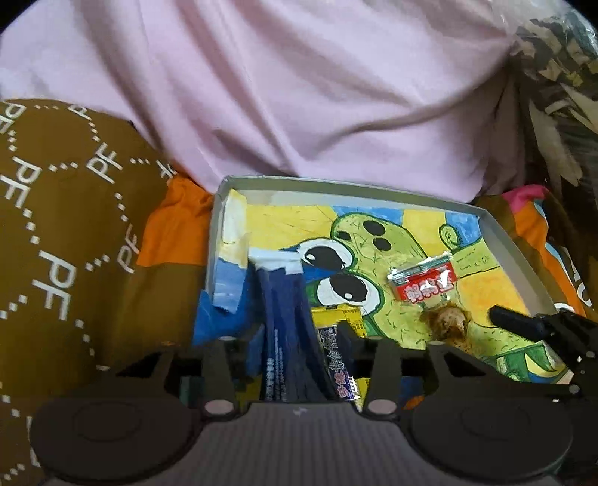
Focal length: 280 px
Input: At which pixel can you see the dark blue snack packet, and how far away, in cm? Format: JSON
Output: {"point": [286, 310], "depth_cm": 13.8}
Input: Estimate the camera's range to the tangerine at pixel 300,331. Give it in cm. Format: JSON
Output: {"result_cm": null}
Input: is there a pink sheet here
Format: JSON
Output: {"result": true}
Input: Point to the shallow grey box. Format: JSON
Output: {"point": [501, 239]}
